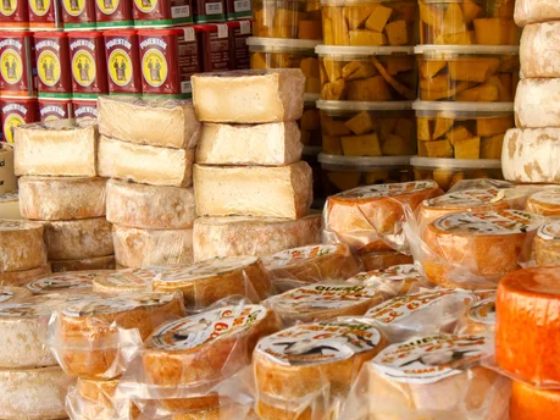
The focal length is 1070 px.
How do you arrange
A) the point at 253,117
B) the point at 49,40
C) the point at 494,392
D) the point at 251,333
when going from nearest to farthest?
the point at 494,392, the point at 251,333, the point at 253,117, the point at 49,40

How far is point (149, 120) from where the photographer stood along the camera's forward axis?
295cm

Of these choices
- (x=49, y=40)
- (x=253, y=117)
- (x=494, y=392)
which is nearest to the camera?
(x=494, y=392)

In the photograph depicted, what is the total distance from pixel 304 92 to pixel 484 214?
3.42 feet

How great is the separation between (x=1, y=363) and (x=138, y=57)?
125 cm

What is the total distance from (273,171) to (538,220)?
876mm

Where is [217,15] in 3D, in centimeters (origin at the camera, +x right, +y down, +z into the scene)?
(-20, -63, 347)

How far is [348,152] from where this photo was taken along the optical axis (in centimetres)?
325

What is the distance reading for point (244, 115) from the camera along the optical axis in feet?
9.33

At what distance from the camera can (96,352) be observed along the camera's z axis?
2.10 metres

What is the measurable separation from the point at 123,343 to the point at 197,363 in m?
0.26

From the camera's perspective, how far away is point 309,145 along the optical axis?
11.5 ft

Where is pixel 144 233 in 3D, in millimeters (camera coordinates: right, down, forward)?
(-384, 67, 3046)

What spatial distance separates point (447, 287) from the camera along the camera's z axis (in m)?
2.15

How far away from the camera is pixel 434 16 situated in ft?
9.87

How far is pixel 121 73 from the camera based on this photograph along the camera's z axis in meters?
3.42

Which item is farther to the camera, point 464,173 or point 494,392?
point 464,173

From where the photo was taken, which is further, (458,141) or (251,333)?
(458,141)

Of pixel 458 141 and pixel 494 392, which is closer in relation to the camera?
pixel 494 392

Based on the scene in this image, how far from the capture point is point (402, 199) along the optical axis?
263 cm

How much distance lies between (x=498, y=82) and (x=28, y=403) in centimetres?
152

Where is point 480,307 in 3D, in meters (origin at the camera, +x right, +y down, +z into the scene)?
(0.36, 0.17, 1.91)

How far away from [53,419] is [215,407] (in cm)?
68
